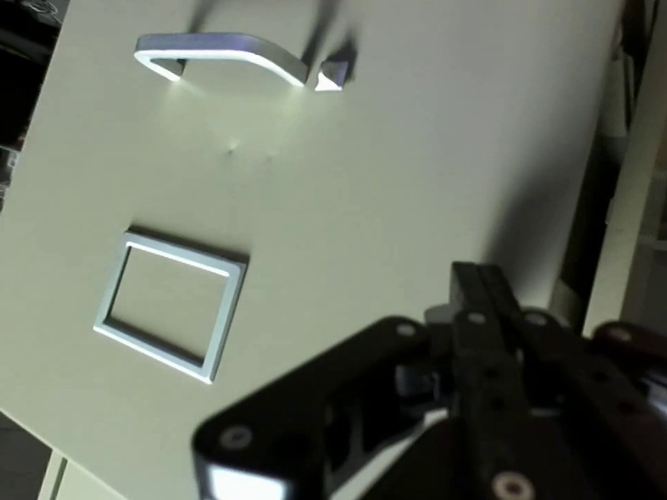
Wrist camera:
[request] Taking depth into account, what's the distance between point (306, 395) and point (324, 392) in centimeters?
[reply] Around 0.4 cm.
[request] What's the distance from my viewpoint to point (324, 392) in centimeters?
[reply] Around 9.7 cm.
[request] closest to cam between point (482, 442) and point (332, 387)?
[reply] Point (482, 442).
[request] In the actual world, point (548, 467) is how far from point (560, 458) in centimeters?
[reply] Around 0.6 cm.
[request] camera to point (548, 467) distance pls
Answer in centimeters.
[reply] Around 7.1 cm.
[request] Where along the depth axis is point (306, 395), counting from the camera in centimeters?
[reply] Around 9.7 cm.
[request] Is point (560, 458) in excess of 3.4 cm from the lens? Yes or no?
[reply] Yes.
